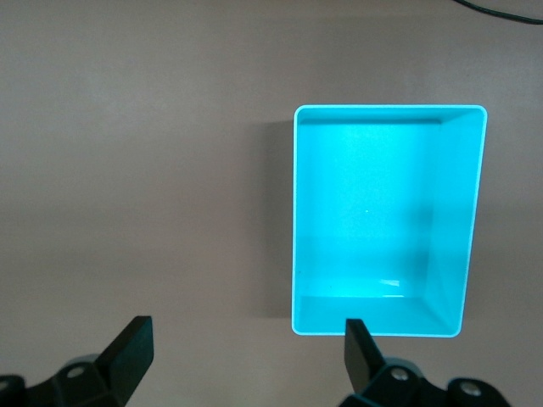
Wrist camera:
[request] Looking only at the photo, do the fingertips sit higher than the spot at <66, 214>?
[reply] No.
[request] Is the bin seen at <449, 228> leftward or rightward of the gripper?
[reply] Horizontally, the bin seen at <449, 228> is offset from the gripper to the right.
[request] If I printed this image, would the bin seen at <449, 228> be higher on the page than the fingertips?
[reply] Yes.
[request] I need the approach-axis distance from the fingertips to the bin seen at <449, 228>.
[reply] Along where the gripper points, the separation between its tips and the bin seen at <449, 228> is 27.5 cm.
